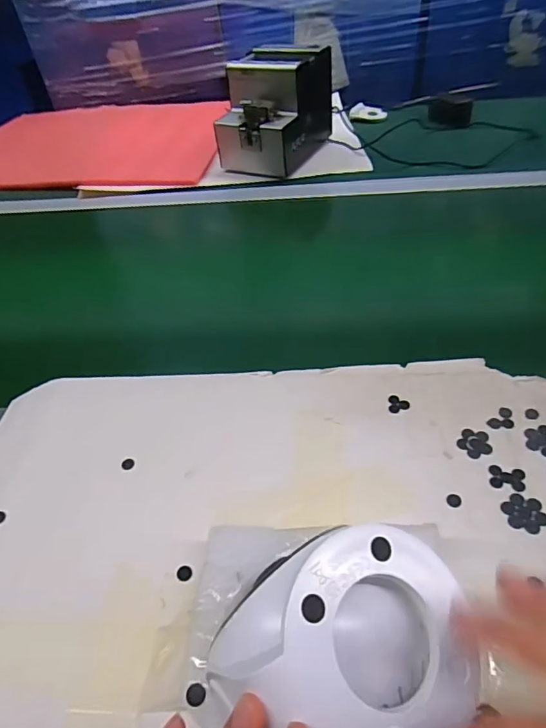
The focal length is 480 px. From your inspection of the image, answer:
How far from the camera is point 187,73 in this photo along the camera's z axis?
1052 millimetres

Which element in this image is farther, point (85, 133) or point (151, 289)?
point (151, 289)

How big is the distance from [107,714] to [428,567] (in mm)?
203

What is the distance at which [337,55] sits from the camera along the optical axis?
3.306 ft

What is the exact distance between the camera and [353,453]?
0.384m

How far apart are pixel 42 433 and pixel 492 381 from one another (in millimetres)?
396

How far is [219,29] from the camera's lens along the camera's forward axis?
1.000 meters

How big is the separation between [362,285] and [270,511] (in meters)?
1.204

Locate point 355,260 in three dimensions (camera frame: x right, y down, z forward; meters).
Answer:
(0.248, -0.310, 1.433)

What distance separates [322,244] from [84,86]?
0.718 meters

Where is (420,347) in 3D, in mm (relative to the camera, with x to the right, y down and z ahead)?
(460, -51, 1493)

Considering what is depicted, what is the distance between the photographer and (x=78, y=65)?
1.048 meters

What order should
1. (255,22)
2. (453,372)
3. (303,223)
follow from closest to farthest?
(453,372) → (255,22) → (303,223)

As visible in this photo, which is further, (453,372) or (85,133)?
(85,133)

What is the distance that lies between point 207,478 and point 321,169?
59.2cm

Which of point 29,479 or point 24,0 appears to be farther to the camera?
point 24,0

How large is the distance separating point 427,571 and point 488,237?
4.205 ft

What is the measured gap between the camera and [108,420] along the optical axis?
0.420 metres

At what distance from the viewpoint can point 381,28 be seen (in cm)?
97.4

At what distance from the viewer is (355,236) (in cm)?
139.5

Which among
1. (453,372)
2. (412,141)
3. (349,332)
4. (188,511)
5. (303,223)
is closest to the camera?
(188,511)

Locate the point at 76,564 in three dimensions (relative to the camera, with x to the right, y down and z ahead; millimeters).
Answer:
(-142, 145, 346)

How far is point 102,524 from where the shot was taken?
0.365m
